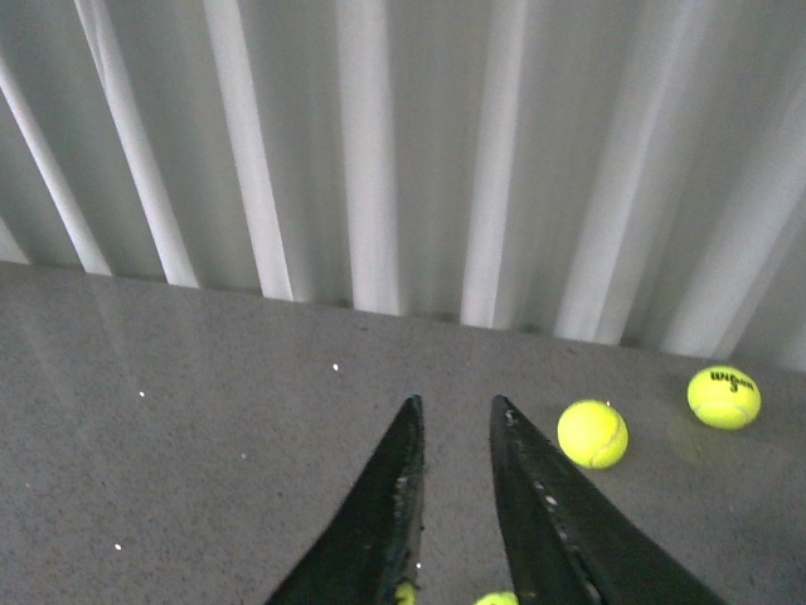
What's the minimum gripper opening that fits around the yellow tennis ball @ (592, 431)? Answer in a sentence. A gripper closing on the yellow tennis ball @ (592, 431) needs an opening of about 6.6cm.
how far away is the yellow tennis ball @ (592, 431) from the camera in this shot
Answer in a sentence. Measured from the camera, the yellow tennis ball @ (592, 431) is 49.1cm away.
